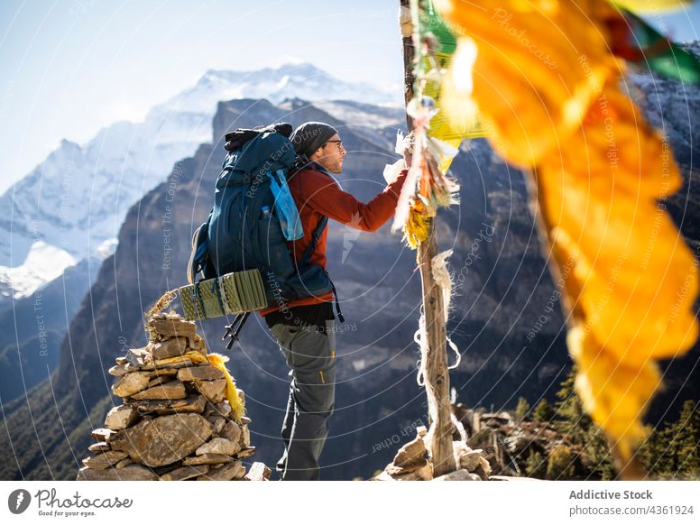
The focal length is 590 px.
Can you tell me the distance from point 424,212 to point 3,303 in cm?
4964

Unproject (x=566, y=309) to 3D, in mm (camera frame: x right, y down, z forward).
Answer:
(1978, 432, 5403)

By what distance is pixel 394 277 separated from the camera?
255 ft

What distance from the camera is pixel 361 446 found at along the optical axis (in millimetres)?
69935

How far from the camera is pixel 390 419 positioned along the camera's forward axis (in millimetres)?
68180

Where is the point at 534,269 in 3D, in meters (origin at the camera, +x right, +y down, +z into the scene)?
(17.66, 0.65, 56.72)

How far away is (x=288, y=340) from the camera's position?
148 inches

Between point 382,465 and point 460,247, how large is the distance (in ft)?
87.7

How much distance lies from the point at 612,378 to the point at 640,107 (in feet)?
8.98

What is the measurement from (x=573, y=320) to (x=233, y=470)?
9.76 feet

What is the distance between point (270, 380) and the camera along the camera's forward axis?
72.4m

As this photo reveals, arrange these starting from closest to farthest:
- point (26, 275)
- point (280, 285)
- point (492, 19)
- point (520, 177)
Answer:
point (280, 285) → point (492, 19) → point (520, 177) → point (26, 275)

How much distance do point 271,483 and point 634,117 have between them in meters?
4.09

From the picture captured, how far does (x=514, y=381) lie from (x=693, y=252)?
159ft

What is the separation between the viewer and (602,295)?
5.04 meters

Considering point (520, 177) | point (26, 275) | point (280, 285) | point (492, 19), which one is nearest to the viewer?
point (280, 285)

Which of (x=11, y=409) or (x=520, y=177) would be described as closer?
(x=520, y=177)

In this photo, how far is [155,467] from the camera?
4.22 meters

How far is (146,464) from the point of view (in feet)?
13.7

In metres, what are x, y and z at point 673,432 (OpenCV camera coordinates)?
(4.94, 2.60, 9.06)

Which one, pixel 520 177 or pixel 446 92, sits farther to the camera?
pixel 520 177

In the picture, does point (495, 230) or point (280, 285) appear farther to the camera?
point (495, 230)

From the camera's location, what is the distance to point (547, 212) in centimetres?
537
